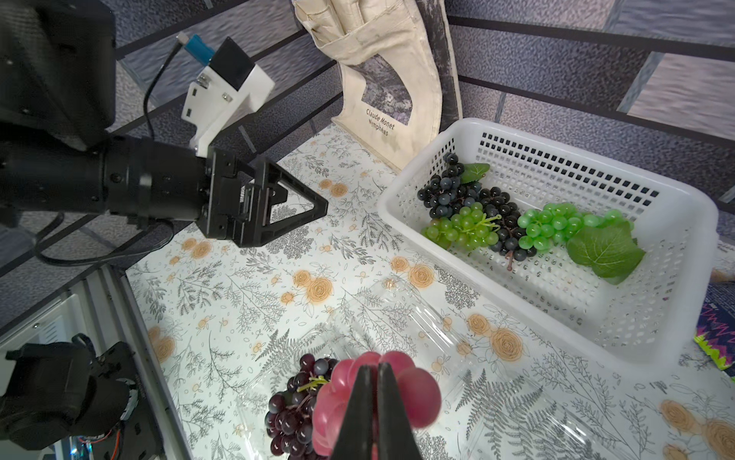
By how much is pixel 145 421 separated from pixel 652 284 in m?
0.669

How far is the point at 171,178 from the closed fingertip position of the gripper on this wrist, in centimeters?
19.5

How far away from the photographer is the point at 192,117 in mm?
219

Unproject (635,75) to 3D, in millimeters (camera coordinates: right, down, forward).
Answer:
(391, -215, 378)

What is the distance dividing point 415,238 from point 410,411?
0.266m

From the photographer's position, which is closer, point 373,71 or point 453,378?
point 453,378

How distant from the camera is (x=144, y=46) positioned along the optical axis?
0.443 m

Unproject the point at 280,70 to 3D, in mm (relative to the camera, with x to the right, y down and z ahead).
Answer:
(-221, -367, 628)

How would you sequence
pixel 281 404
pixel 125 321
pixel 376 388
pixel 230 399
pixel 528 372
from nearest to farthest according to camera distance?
1. pixel 376 388
2. pixel 281 404
3. pixel 528 372
4. pixel 230 399
5. pixel 125 321

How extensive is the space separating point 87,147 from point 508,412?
17.61 inches

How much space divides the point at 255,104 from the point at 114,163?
0.114 metres

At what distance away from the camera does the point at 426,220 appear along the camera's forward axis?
1.545 ft

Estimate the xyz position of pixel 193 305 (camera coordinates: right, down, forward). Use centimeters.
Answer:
(-31.3, 12.2, 45.4)

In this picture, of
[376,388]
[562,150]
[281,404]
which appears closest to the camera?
[376,388]

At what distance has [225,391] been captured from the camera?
0.366 m

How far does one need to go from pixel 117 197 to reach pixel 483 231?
406 millimetres

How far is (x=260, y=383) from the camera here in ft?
1.199

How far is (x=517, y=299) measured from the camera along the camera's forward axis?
0.277 m

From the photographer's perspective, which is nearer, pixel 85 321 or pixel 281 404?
pixel 281 404

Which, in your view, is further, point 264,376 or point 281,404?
point 264,376

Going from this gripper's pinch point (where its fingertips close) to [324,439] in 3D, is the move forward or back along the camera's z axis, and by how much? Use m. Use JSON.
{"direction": "back", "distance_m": 0.033}

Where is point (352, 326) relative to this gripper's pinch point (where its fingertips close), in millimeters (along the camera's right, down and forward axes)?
(-27, 83, 297)

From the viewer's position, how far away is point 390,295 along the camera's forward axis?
0.411m

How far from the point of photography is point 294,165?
0.640 m

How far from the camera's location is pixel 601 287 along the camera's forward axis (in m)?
0.366

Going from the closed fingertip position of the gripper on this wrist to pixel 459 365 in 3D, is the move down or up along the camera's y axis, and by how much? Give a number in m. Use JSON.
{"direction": "down", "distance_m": 0.115}

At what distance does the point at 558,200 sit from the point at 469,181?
0.499ft
